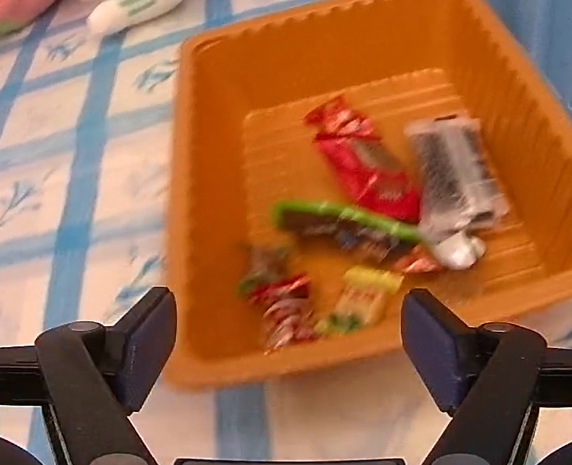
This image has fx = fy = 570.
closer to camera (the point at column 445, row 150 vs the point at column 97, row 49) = The point at column 445, row 150.
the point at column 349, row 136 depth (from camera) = 35.3 cm.
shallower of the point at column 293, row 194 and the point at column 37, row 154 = The point at column 293, row 194.
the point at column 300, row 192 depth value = 38.1 cm.
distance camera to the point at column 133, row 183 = 42.6 cm.
